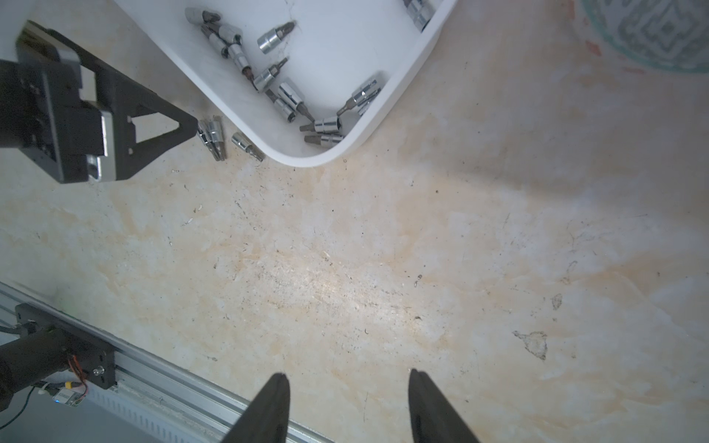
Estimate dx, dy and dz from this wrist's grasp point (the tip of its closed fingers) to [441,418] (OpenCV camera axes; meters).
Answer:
(0.025, -0.003, -0.027)

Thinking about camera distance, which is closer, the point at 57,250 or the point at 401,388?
the point at 401,388

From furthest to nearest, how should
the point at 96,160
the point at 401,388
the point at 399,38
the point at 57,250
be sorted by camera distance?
the point at 57,250
the point at 401,388
the point at 399,38
the point at 96,160

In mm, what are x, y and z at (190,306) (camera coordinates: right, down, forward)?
(-198, 84, 310)

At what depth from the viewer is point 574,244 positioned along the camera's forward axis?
0.595 ft

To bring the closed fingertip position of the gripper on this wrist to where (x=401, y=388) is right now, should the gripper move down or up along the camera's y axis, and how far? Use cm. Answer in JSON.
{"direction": "down", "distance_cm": 9.1}

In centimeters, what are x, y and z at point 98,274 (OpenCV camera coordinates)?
(-35.5, 5.2, 35.1)

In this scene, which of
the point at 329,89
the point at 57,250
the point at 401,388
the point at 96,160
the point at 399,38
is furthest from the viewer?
the point at 57,250

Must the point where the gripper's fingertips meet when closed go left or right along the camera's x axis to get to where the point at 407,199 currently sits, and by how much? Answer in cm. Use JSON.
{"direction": "right", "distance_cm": 4.8}

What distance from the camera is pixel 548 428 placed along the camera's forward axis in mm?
211

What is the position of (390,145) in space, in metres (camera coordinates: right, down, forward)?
(0.034, -0.068, 0.205)

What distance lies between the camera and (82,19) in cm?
27.6

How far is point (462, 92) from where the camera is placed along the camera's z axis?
0.183 metres

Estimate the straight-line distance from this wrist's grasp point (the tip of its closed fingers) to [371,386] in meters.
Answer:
0.187

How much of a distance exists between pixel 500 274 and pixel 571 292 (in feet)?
0.161

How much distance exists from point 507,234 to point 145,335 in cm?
45.4

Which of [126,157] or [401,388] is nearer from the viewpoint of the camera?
[126,157]

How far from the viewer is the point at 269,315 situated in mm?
276

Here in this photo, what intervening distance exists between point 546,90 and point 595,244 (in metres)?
0.107

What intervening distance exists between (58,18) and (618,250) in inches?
23.10

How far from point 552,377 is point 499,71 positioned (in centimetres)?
22.5

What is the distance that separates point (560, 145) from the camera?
17.3 centimetres

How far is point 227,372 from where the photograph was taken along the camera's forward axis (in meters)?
0.312

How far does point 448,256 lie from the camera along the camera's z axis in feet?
0.685

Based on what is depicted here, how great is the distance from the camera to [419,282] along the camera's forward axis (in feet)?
0.721

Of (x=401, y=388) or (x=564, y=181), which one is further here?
(x=401, y=388)

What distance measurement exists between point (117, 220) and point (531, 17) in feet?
1.513
